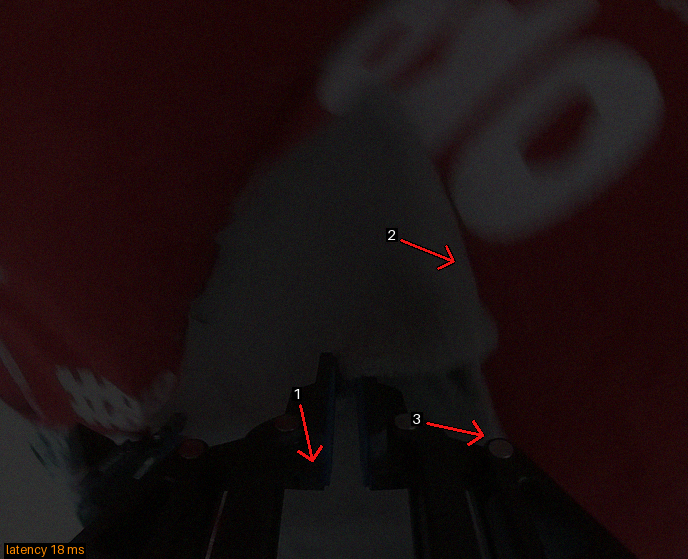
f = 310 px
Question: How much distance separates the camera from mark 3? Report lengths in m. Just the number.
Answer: 0.106

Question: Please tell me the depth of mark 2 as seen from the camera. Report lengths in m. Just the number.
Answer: 0.122

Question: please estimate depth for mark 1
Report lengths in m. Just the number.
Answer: 0.069

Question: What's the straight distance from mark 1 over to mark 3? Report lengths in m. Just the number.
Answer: 0.076

